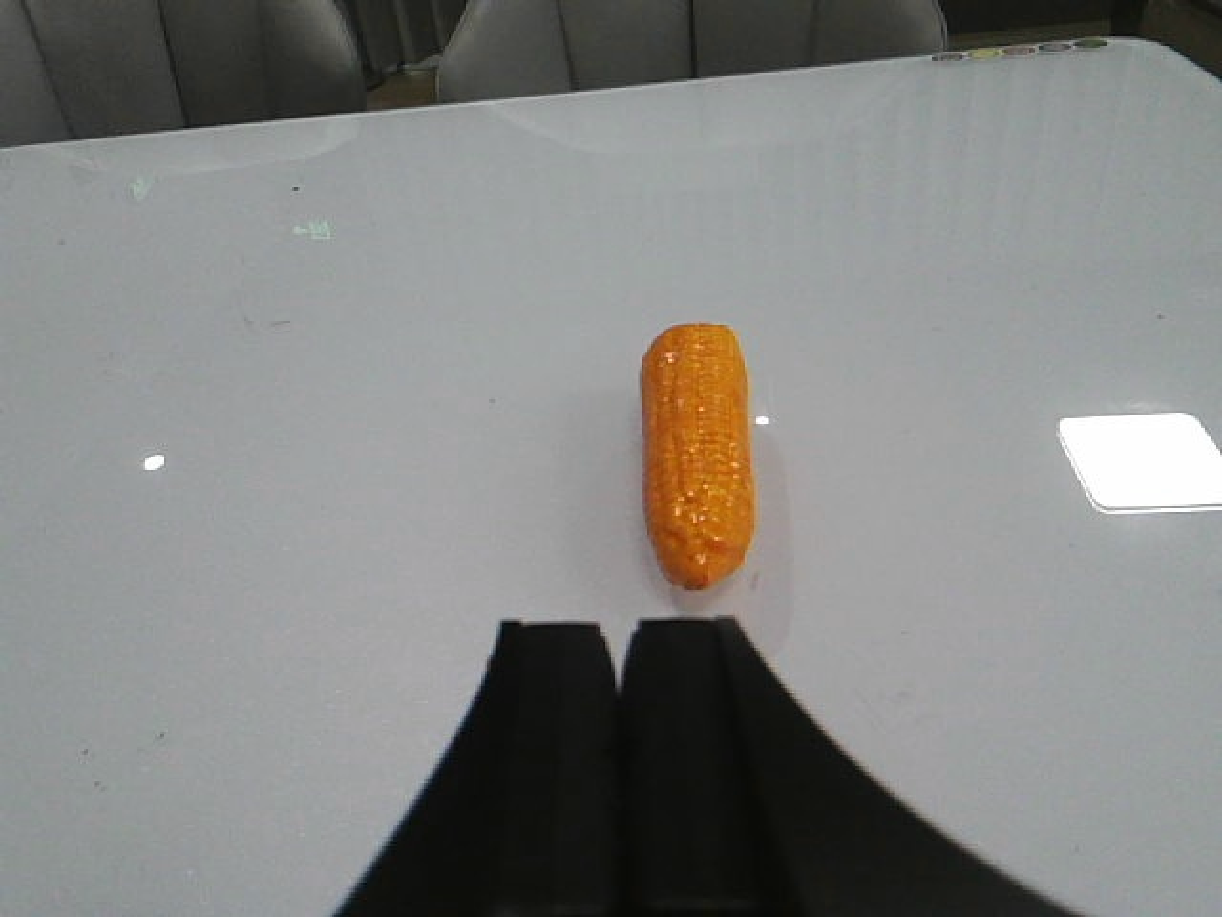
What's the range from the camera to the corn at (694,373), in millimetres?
357 mm
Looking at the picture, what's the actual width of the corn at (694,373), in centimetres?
3.7 cm
